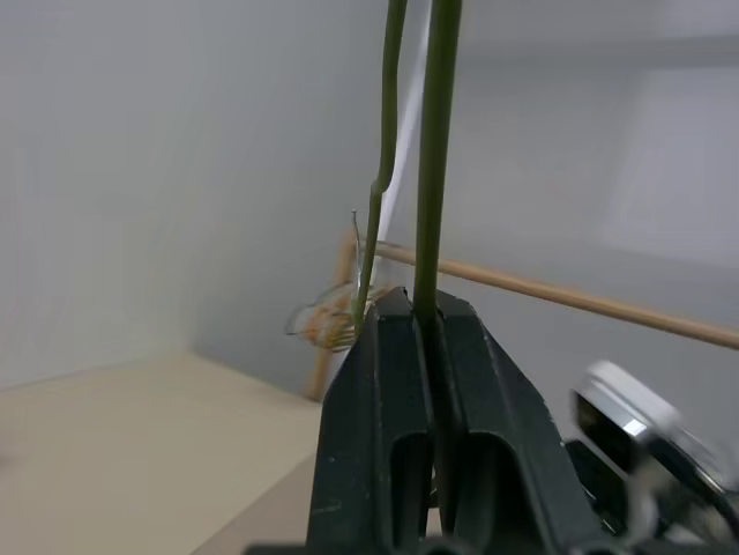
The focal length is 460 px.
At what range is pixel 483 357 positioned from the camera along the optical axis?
0.225 ft

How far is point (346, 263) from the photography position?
91.3 cm

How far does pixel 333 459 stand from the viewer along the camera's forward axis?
0.061m

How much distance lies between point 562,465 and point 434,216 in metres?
0.041

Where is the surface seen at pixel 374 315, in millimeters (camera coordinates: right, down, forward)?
(1, 6, 77)

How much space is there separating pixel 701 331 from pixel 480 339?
0.820m

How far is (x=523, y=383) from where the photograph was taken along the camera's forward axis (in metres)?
0.067

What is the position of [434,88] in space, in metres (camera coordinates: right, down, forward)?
(0.010, -0.027, 0.064)

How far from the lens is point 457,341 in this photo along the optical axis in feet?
0.234

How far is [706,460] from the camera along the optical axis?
0.662ft

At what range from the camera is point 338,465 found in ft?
0.198

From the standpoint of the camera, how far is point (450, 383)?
2.58 inches

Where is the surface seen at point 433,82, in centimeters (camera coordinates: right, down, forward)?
(0.9, -2.8, 6.4)

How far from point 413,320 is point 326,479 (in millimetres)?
29

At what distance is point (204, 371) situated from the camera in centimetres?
82.6
